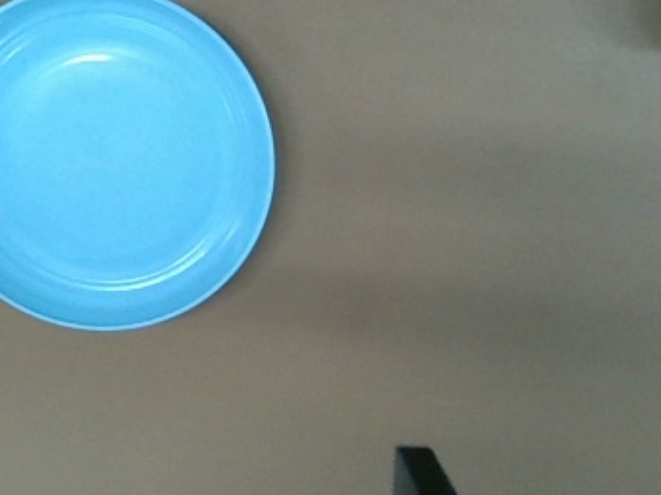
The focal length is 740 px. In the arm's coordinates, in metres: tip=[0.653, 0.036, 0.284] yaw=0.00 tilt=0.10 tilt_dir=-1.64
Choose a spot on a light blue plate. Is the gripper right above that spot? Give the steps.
Light blue plate: at (96, 157)
Spot straight below the gripper: (212, 196)
Error right in the picture: about -0.067 m
Error up in the picture: about 0.023 m
Picture right, in the arm's axes = (cos(yaw), sin(yaw)) = (cos(0.00), sin(0.00)) = (1.000, 0.000)
Picture up, in the arm's axes = (-sin(yaw), cos(yaw)) = (0.000, 1.000)
Move = error right * picture right + error up * picture up = -0.067 * (1.000, 0.000) + 0.023 * (0.000, 1.000) = (-0.067, 0.023) m
Target = tip + move = (0.653, 0.036) + (-0.067, 0.023) = (0.586, 0.059) m
Length of the move = sqrt((-0.067)^2 + 0.023^2) = 0.071 m
Lined up (within 0.02 m)? 0.071 >= 0.02, so no
